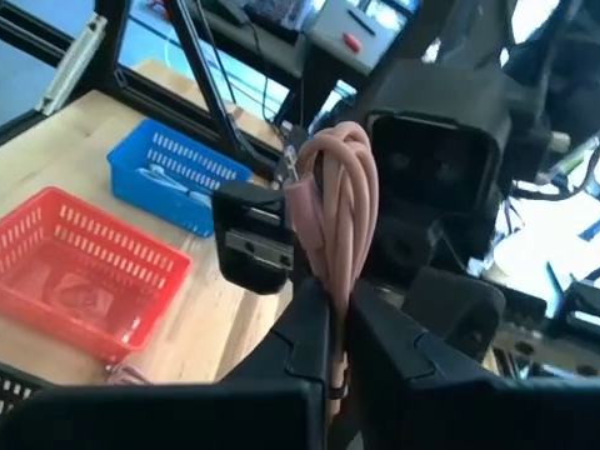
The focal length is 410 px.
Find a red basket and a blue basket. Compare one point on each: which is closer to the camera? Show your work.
Red basket: pixel (61, 268), depth: about 38.8 cm
Blue basket: pixel (200, 168), depth: about 55.2 cm
Depths: 38.8 < 55.2
Closer to the camera: red basket
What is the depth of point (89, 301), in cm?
38.0
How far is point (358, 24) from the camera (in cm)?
113.4
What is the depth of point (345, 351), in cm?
9.2
